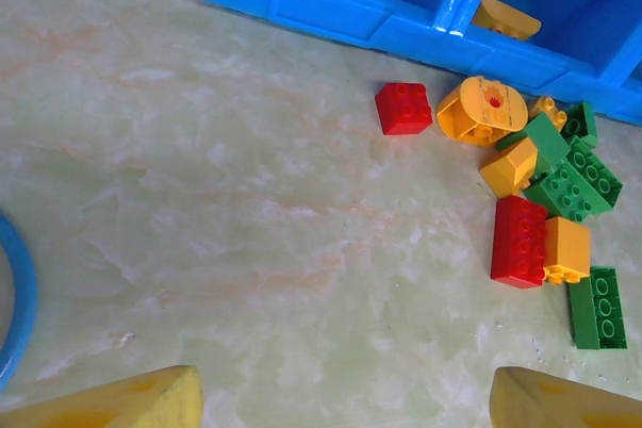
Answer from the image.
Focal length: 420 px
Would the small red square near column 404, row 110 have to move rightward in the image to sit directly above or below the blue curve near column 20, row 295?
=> no
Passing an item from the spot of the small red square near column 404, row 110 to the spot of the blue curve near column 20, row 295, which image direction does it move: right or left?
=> left
